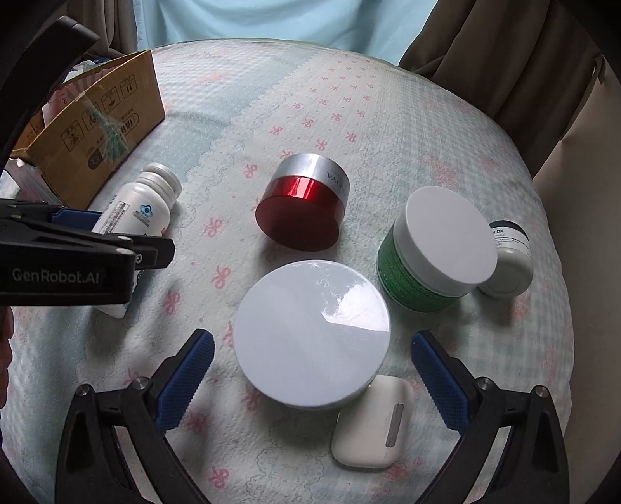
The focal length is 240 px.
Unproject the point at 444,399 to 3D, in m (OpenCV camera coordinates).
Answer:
(0.052, 0.052, 0.071)

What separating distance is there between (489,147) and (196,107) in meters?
0.441

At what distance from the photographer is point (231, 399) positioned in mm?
113

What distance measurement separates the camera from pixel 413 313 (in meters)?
0.147

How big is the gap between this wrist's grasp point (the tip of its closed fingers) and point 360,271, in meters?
0.053

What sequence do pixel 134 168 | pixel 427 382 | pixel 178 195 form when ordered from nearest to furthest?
pixel 427 382 → pixel 178 195 → pixel 134 168

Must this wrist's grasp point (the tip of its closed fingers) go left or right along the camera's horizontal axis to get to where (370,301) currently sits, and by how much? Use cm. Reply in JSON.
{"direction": "right", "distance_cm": 2.4}

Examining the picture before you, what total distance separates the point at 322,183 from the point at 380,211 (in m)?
0.073

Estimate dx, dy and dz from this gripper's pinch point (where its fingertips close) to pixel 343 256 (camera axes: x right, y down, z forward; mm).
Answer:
(21, -43, 30)

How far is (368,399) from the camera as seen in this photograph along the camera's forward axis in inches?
4.38

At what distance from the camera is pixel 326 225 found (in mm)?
133

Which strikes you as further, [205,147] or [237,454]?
[205,147]

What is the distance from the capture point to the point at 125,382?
10.2cm

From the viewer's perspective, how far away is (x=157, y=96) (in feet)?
0.578

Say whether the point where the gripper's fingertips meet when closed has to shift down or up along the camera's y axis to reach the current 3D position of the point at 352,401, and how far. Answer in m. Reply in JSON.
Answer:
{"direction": "down", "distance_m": 0.037}

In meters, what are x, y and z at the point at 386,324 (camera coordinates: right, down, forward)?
(0.031, 0.024, 0.091)

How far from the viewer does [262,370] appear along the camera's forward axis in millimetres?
85

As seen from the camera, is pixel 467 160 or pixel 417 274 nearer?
pixel 417 274

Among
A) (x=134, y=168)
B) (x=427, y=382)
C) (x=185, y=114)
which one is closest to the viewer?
(x=427, y=382)

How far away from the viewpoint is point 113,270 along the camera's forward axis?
0.064 metres

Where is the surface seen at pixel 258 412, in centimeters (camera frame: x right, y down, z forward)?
(-2.9, 8.2, 11.2)

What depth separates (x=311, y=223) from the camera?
134 millimetres

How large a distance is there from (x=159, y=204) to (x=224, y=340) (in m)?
0.096

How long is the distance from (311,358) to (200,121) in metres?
0.259

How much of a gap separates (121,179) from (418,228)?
0.850 ft

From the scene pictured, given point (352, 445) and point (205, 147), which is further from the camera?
point (205, 147)

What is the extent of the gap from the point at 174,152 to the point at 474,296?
11.76 inches
